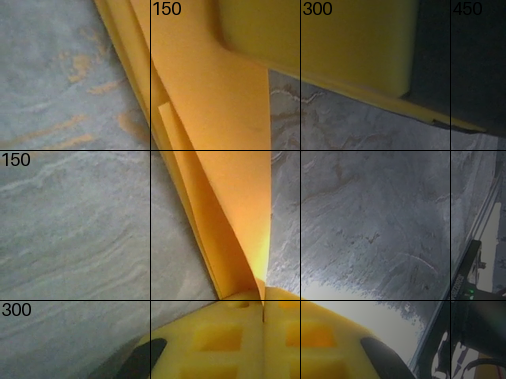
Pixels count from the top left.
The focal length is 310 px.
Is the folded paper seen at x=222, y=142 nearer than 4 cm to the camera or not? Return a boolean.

false

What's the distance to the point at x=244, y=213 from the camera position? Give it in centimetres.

~8.0 cm

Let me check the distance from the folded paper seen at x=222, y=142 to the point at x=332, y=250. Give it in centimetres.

~7.8 cm

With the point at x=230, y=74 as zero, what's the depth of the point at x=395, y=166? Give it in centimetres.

~9.8 cm

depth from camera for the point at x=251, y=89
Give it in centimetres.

~7.5 cm

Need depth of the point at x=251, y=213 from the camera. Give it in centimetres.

~8.2 cm

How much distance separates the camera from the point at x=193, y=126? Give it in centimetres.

~6.6 cm

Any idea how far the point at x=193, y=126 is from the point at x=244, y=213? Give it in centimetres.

~2.6 cm

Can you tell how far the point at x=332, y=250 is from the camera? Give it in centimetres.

~12.9 cm

